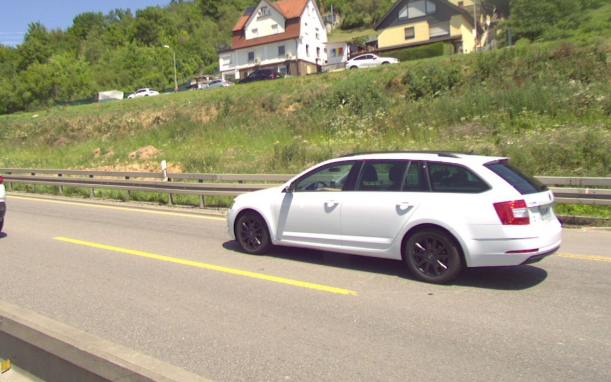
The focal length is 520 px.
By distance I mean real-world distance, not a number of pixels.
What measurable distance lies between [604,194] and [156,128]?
4123 centimetres

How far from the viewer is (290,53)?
6452 cm

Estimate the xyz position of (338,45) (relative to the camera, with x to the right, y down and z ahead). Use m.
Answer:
(4.17, -18.24, 66.58)

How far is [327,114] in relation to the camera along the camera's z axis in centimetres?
3362

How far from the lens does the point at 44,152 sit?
151 feet

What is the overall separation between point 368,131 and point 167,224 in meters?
19.9

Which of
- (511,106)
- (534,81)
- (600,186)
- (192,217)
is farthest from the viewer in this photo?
(534,81)

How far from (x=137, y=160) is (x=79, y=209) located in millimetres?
15415

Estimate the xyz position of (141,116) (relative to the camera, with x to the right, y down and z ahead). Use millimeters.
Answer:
(-15272, -6732, 46384)

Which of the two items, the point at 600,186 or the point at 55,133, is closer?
the point at 600,186

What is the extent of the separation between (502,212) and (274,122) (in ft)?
96.9

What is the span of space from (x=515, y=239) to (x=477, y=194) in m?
0.57

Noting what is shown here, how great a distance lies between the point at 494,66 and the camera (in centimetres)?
3018

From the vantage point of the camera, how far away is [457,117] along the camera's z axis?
1059 inches

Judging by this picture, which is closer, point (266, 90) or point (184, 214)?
point (184, 214)

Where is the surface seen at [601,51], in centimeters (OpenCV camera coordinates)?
(1457, -679, 2722)

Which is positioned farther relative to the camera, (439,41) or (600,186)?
(439,41)

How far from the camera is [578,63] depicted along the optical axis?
26.9m

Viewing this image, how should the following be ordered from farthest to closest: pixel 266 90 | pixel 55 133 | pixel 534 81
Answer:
pixel 55 133, pixel 266 90, pixel 534 81

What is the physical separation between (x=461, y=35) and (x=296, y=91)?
24.5 meters

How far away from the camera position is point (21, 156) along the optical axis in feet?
147

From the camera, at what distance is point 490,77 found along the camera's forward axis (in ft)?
96.3

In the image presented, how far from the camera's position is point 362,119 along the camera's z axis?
30.8 metres
